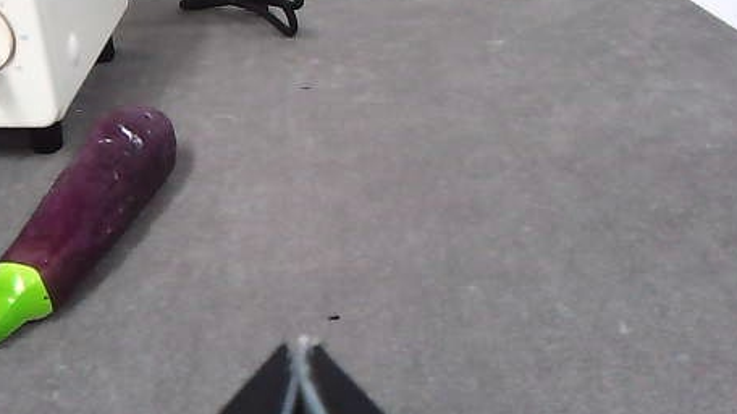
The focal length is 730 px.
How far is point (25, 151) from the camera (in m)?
0.436
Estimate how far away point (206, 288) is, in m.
0.333
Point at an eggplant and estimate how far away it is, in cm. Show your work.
Pixel: (125, 160)
Edge pixels: (39, 205), (103, 251)
Size in the image = sqrt((103 - 39)^2 + (251 - 205)^2) = 79 px
Physical size: about 3.5 cm
Depth = focal length * physical size / size in the image = 730 * 3.5 / 79 = 32.3 cm
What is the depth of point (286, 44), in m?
0.591
